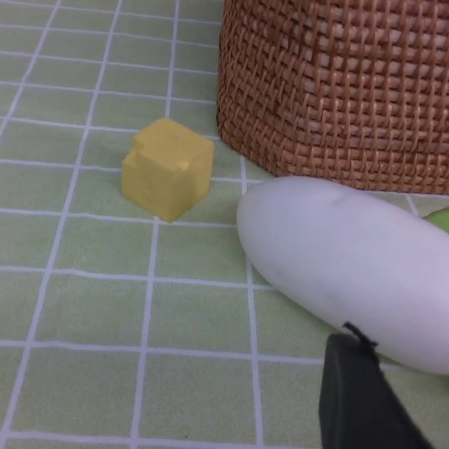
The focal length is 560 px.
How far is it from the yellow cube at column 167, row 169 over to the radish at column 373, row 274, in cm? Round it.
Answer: Close to 11 cm.
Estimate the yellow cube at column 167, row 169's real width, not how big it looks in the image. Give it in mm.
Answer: Roughly 47 mm.
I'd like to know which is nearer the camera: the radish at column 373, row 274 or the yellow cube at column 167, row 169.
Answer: The radish sits closer.
